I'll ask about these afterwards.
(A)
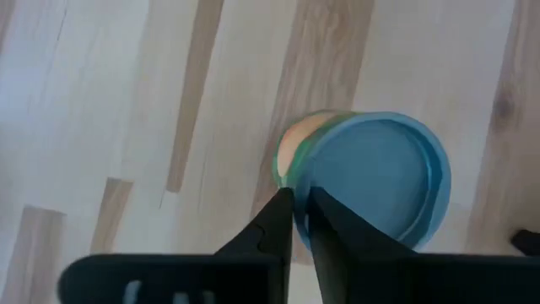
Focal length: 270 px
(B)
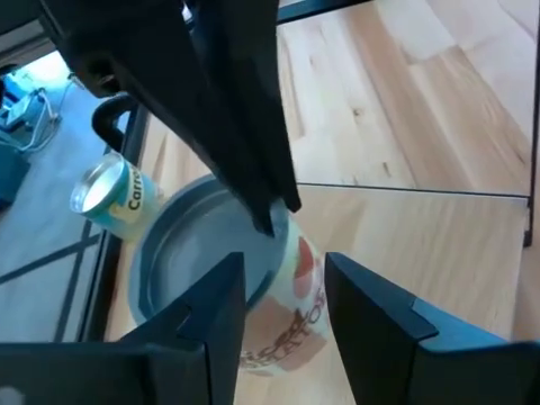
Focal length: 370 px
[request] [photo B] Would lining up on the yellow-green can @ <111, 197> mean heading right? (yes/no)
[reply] No.
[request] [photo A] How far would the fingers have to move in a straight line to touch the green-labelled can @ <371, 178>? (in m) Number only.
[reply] 0.032
